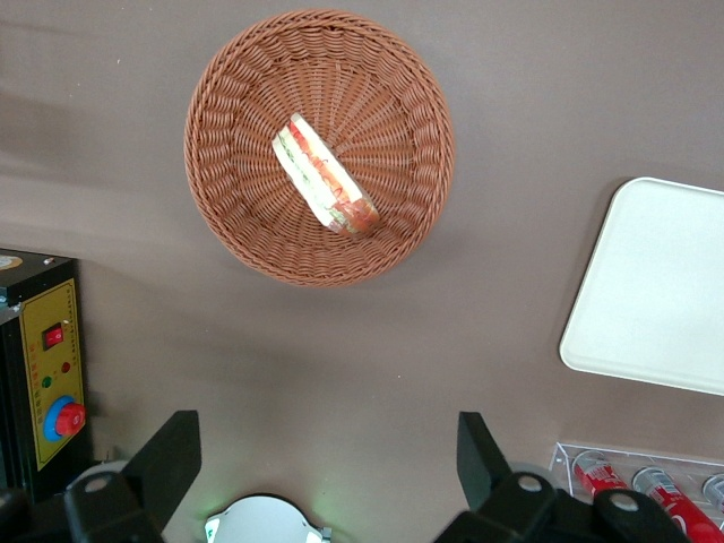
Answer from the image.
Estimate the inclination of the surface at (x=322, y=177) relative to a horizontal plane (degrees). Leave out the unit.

44

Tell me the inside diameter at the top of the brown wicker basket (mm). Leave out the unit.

275

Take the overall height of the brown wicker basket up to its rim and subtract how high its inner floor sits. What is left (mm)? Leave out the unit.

44

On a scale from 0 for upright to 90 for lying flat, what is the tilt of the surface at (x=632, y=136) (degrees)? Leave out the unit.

90

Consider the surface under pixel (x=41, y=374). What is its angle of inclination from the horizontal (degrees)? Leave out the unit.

88

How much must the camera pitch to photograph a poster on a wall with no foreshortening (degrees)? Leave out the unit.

73

